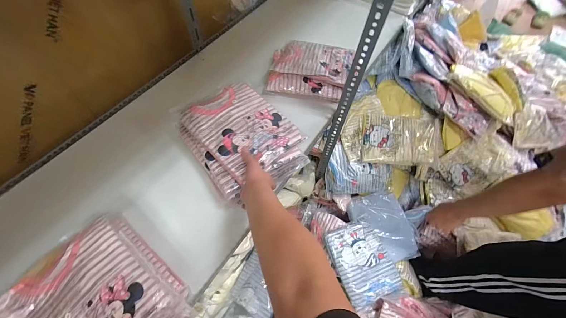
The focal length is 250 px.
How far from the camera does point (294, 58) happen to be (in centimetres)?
84.5

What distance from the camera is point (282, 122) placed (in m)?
0.680

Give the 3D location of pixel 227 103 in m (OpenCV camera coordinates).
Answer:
(-0.156, -0.154, 0.698)

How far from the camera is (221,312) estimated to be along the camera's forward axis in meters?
1.060

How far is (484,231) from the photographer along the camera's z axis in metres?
1.005

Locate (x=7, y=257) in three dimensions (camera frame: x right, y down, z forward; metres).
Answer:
(-0.668, 0.238, 0.610)

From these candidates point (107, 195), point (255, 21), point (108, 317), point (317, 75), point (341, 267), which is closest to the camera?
point (108, 317)

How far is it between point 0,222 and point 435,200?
1.448 metres

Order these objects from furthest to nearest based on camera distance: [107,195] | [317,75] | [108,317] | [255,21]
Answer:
[255,21], [317,75], [107,195], [108,317]

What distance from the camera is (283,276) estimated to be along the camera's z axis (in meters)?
0.323

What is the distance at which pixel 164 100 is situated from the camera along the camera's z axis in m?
0.790

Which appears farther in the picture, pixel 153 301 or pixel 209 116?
pixel 209 116

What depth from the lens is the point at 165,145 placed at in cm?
75.8

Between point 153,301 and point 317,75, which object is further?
point 317,75

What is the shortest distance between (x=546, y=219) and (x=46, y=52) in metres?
1.828

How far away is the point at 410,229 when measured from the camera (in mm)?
1060

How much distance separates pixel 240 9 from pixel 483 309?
4.680 feet

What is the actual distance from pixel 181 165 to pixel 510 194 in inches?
32.16

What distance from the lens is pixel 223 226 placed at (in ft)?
2.192

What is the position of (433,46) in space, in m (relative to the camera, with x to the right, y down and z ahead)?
(0.717, -0.535, 1.195)

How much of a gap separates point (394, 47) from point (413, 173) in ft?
1.842

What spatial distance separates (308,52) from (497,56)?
1473 mm

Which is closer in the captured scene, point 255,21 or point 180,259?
point 180,259
